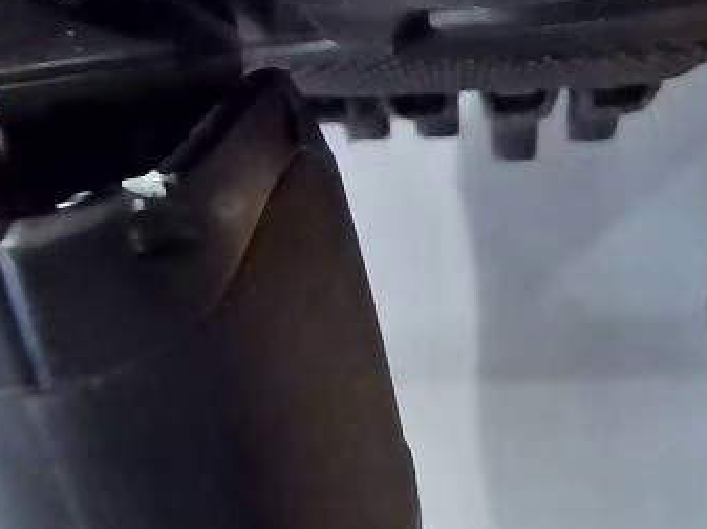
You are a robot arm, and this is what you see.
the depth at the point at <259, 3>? 72 mm
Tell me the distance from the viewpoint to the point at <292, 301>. 73 mm
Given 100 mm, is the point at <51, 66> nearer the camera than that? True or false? true
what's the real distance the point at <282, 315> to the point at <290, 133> 22 mm
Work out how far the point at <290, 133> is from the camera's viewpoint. 75 mm
